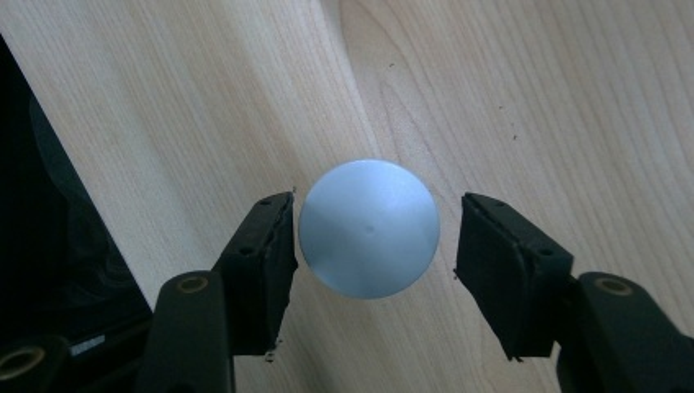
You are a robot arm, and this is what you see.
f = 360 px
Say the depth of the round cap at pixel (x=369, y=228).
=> about 3.9 inches
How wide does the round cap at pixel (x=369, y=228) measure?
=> about 1.5 inches
